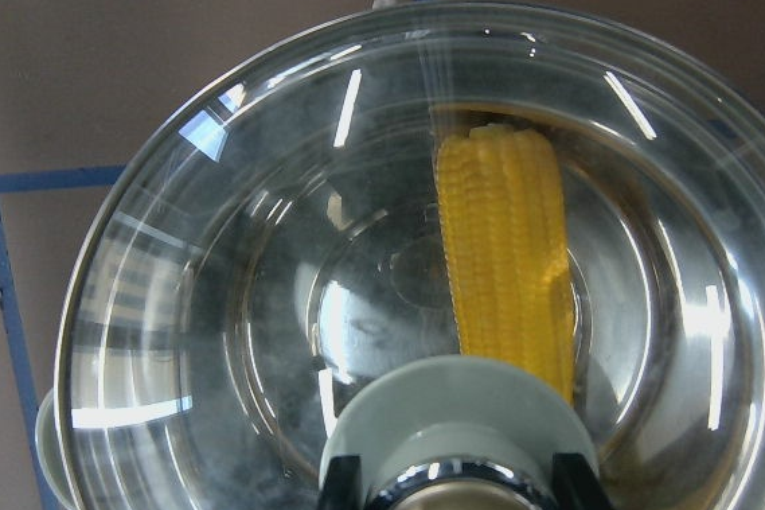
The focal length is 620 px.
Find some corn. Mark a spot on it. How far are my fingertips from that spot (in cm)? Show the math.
Where the fingertips would meet: at (456, 488), depth ≈ 16.0 cm
Corn: at (506, 260), depth ≈ 23.6 cm
Ahead = object depth - fingertip depth = 23.6 - 16.0 = 7.6 cm
Right of the fingertips ≈ 2.4 cm
Down from the fingertips ≈ -5.8 cm
Distance = √(ahead² + right² + down²) = √(7.6² + 2.4² + (-5.8)²) = 9.9 cm
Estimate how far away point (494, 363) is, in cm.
16.6
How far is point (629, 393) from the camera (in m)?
0.282
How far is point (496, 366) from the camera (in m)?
0.165
